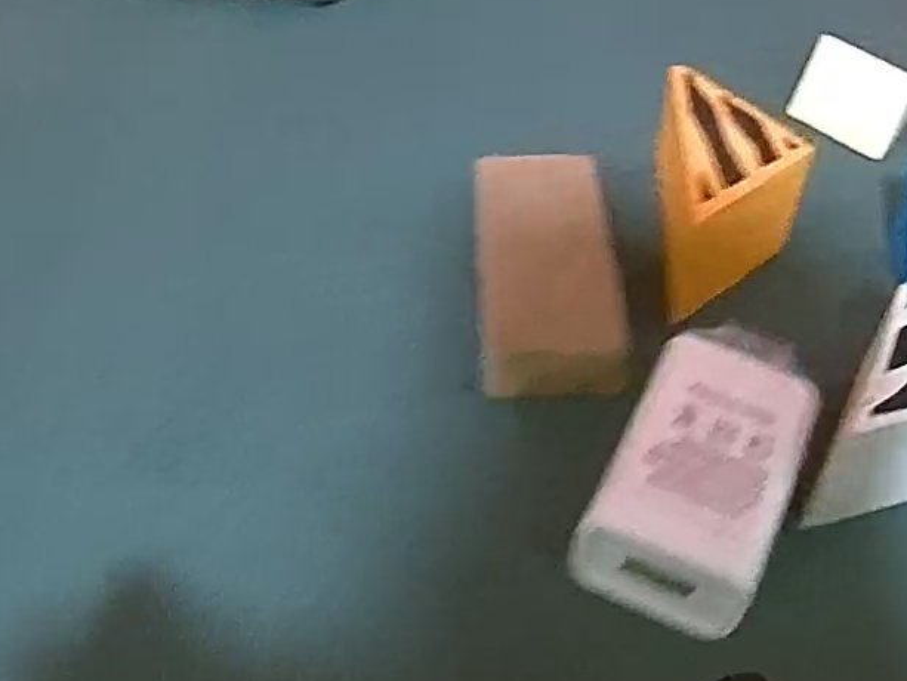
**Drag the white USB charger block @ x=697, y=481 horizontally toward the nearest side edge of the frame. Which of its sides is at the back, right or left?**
Left

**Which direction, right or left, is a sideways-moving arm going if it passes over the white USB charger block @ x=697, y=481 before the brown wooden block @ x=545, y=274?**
Left

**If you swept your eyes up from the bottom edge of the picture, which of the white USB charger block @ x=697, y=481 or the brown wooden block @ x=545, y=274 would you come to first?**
The white USB charger block

